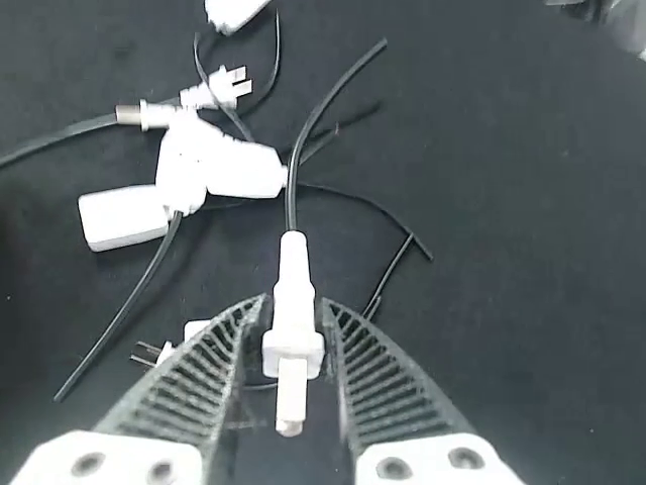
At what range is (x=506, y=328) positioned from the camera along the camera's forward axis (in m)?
0.317

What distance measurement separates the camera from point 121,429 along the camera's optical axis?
0.262 ft

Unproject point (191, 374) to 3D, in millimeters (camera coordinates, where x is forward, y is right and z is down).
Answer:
(94, -26, 28)

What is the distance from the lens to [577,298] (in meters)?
0.331

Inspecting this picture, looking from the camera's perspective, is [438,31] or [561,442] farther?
[438,31]

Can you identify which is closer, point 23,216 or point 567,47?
point 23,216

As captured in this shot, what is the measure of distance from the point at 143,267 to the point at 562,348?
288mm

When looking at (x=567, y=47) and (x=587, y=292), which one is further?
(x=567, y=47)

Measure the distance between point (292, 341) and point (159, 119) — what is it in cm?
24.5

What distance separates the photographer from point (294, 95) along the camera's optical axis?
1.139 ft

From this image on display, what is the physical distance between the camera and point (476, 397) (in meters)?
0.300

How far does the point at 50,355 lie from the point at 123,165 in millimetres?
127

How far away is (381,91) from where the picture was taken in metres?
0.359

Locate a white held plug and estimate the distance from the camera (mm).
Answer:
[288, 338], 118 mm

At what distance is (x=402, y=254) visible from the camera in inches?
12.63

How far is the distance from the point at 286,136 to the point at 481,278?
174mm

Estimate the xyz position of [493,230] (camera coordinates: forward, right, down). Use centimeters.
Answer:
(33.7, 12.9, -0.4)

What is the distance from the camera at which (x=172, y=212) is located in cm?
28.9
